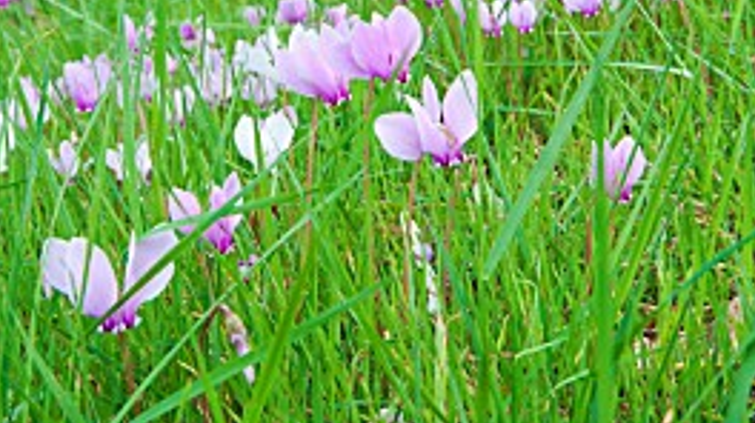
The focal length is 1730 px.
The camera depth at the pink cyclamen flower at (101, 278) is 44.1 cm.
The surface at (441, 132) appears at a camera distance of 46.9 cm.
Measured point to point, the surface at (155, 332) and the pink cyclamen flower at (101, 278) are 6.2 cm apart.
Seen from the camera, the surface at (155, 332) lies at a depth of 49.8 cm.
From the viewpoint of this photo, the surface at (433, 147) is 47.0 cm away.
